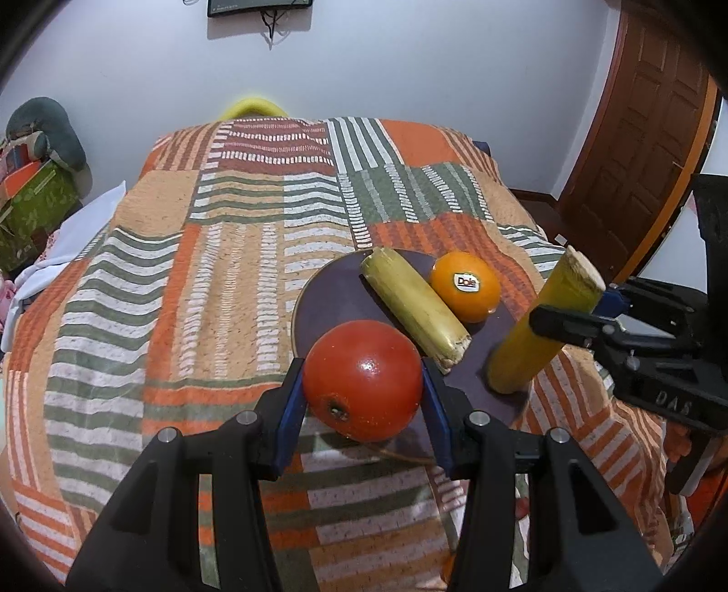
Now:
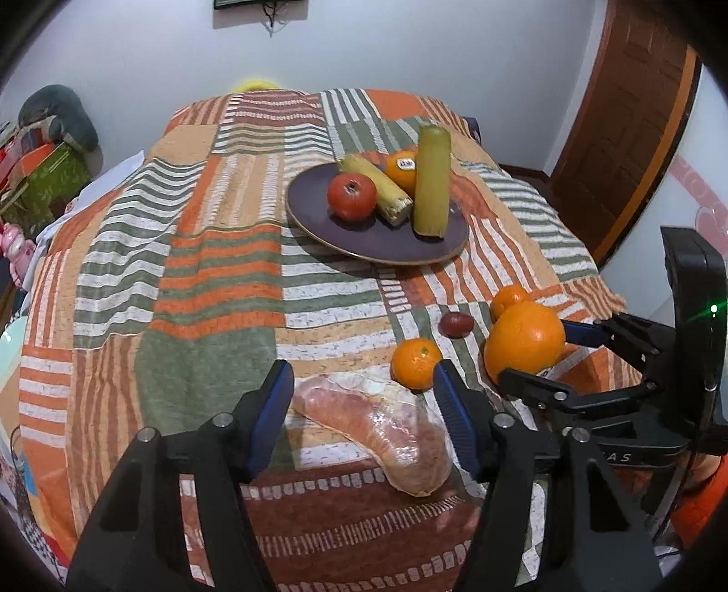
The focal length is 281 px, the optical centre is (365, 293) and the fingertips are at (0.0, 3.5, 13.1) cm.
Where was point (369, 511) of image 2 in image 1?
out of view
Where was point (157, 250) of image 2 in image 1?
[126, 410]
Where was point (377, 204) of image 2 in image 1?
[426, 354]
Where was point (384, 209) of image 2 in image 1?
[435, 357]
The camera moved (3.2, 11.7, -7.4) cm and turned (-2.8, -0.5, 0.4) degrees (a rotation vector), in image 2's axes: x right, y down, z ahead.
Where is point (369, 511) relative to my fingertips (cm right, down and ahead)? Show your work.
Match in image 1: out of view, so can't triangulate
Depth ≈ 11.1 cm
Right of the camera ≈ 0.2 cm
Down from the camera ≈ 11.1 cm
Offset = (right, down, depth) − fingertips = (0.2, 11.1, 11.1) − (0.0, 3.5, 13.1) = (0.2, 7.6, -2.0) cm
Between the fingers? no
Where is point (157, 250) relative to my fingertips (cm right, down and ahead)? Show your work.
Match in image 1: (126, 410)
Lens distortion: too large to triangulate
Depth ≈ 21.1 cm
Right of the camera ≈ -19.8 cm
Down from the camera ≈ -4.1 cm
Offset = (right, down, depth) − fingertips = (-19.8, -4.1, 21.1) − (0.0, 3.5, 13.1) = (-19.8, -7.6, 8.0) cm
Between the fingers? no
